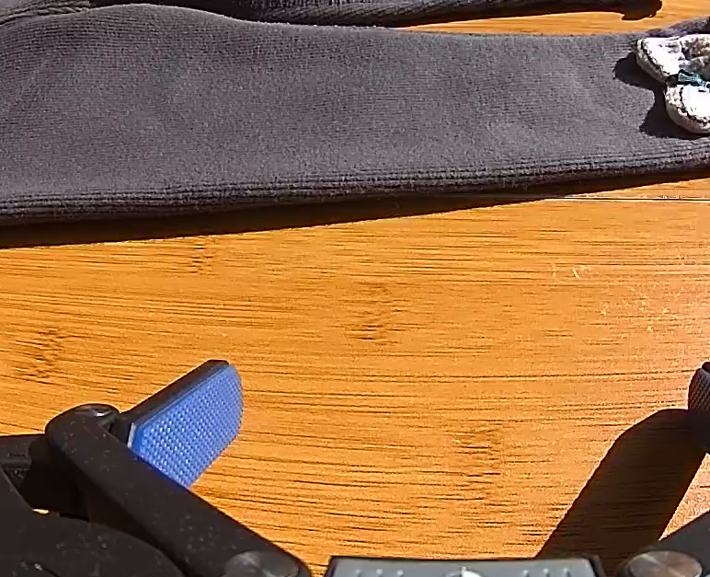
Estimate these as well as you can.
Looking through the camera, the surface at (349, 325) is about 18.0 cm away.
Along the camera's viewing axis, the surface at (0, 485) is 7.4 cm out.
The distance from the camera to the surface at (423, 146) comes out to 21.7 cm.
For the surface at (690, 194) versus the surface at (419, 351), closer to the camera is the surface at (419, 351).
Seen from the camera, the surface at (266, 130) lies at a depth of 23.3 cm.
